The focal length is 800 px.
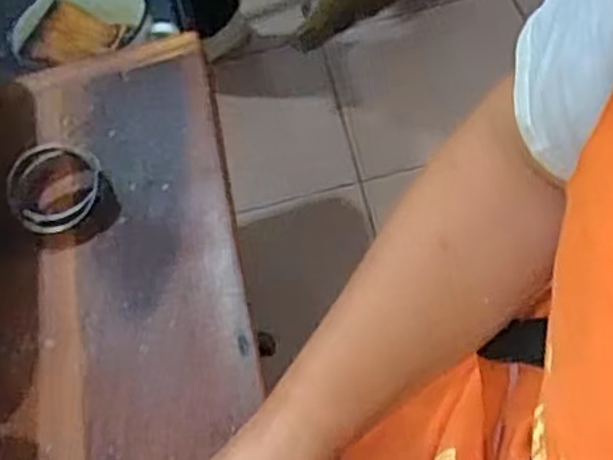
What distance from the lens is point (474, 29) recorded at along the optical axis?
157.5cm

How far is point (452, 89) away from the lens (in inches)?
63.56

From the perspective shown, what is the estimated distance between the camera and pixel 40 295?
1.904ft

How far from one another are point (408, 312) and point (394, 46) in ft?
3.910

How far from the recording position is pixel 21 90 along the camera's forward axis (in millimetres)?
705

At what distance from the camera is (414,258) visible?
0.395 metres

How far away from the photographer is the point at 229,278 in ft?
1.839

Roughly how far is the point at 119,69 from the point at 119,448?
34.9 cm

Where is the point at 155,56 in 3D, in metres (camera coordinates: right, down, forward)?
(-0.131, -0.151, 0.696)

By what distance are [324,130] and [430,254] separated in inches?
44.53

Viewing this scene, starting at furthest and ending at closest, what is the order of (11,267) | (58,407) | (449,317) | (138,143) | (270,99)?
(270,99) > (138,143) > (11,267) > (58,407) > (449,317)

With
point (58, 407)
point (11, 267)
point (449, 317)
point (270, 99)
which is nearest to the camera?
point (449, 317)

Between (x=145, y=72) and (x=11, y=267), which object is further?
(x=145, y=72)

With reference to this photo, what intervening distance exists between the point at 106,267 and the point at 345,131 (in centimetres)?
96.3

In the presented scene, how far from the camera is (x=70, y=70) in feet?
2.358

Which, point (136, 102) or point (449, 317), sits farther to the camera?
point (136, 102)

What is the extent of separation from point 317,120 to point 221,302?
988 millimetres

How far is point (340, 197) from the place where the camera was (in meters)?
1.361

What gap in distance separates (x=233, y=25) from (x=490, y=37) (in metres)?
0.522

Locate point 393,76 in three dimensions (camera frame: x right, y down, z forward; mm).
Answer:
(168, -298, 1536)

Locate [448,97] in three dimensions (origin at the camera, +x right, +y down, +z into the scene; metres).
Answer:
(0.290, -0.272, 1.619)

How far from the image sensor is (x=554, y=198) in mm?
393

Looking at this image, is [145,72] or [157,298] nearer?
[157,298]
